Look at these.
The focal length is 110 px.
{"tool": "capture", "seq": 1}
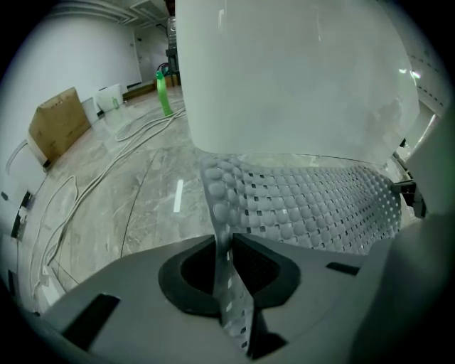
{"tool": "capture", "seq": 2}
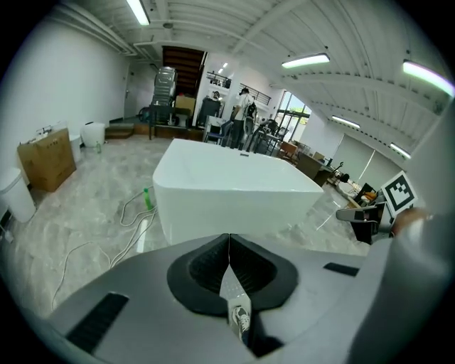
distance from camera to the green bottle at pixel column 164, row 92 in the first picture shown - 14.7 inches
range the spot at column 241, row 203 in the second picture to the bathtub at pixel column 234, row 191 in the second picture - 4.3 inches
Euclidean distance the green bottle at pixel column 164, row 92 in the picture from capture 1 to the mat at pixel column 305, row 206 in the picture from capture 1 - 26.2 inches
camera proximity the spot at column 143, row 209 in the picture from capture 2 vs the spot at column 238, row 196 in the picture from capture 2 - the spot at column 238, row 196 in the picture from capture 2
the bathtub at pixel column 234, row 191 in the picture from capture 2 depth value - 19.8 inches
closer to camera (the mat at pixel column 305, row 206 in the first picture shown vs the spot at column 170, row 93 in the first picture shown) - the mat at pixel column 305, row 206 in the first picture shown
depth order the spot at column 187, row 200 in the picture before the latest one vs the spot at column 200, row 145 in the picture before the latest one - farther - the spot at column 200, row 145 in the picture before the latest one
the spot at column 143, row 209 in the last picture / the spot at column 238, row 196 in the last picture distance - 35.2 inches
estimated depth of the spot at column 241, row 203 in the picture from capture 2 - 22.4 inches
